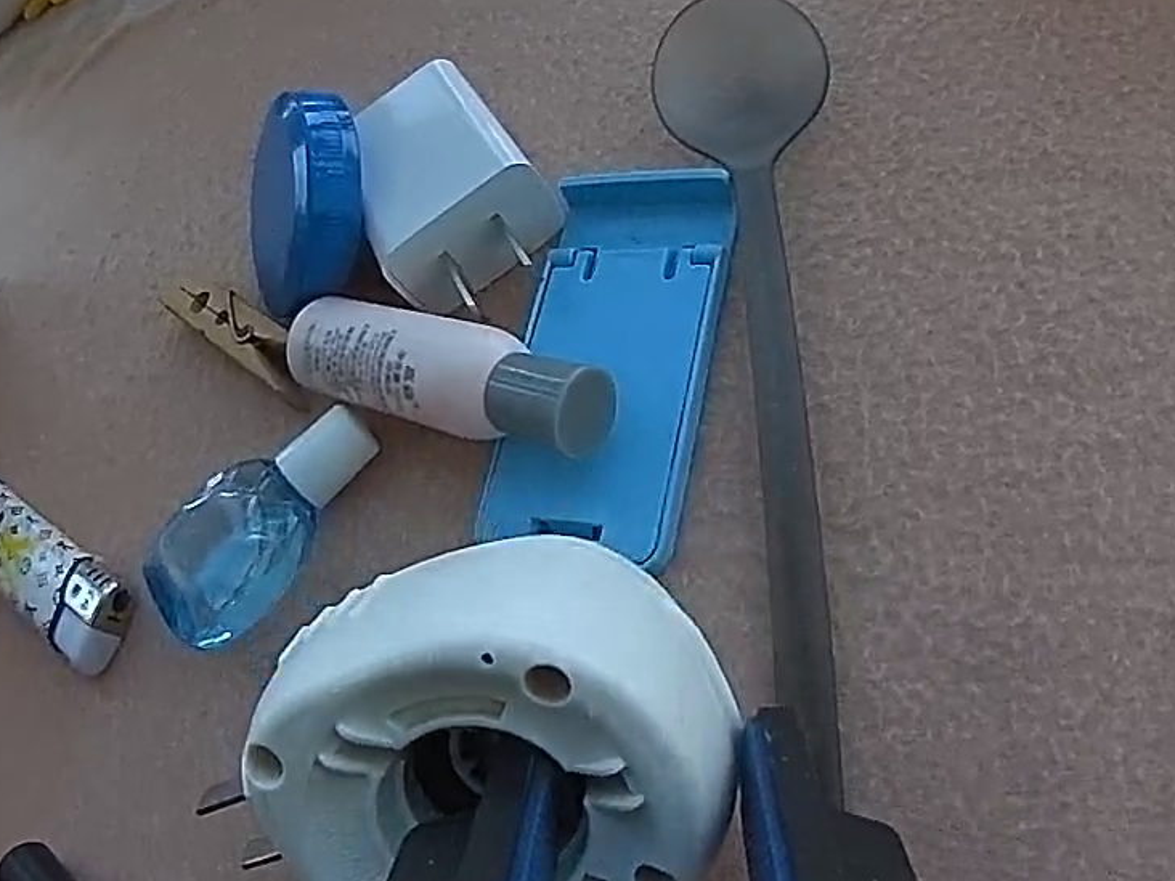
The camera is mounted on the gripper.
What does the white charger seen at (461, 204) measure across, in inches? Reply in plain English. The width across the white charger seen at (461, 204) works out to 1.3 in.
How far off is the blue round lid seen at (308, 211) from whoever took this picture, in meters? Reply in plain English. Relative to the camera, the blue round lid seen at (308, 211) sits at a depth of 0.180 m.
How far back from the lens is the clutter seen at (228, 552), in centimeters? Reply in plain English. The clutter seen at (228, 552) appears at a camera distance of 17.9 cm.
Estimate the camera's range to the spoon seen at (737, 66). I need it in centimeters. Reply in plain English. The spoon seen at (737, 66) has a depth from the camera of 19.5 cm.
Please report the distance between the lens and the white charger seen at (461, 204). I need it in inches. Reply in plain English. The estimated depth of the white charger seen at (461, 204) from the camera is 7.1 in.
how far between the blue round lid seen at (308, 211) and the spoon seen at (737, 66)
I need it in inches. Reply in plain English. The spoon seen at (737, 66) lies at a distance from the blue round lid seen at (308, 211) of about 3.6 in.
